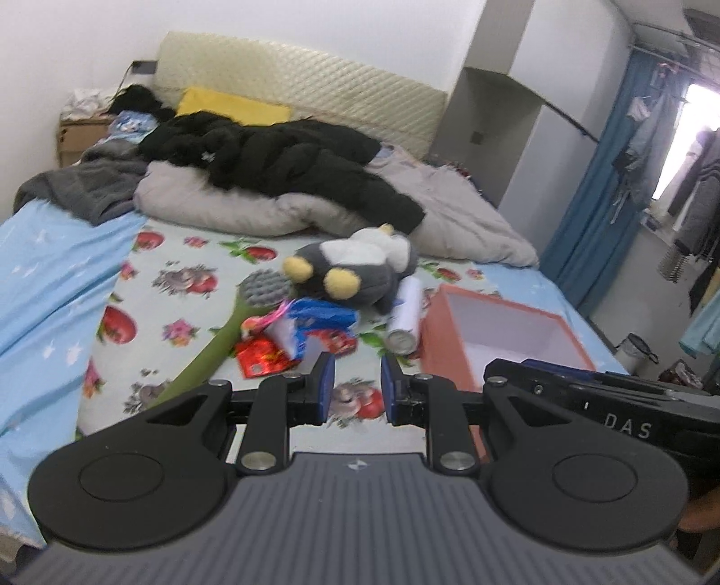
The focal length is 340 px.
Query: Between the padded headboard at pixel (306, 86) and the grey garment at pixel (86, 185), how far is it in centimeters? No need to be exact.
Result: 146
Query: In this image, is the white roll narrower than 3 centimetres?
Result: Nope.
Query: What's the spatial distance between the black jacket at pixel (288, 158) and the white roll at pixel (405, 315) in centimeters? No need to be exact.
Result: 50
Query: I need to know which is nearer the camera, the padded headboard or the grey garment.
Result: grey garment
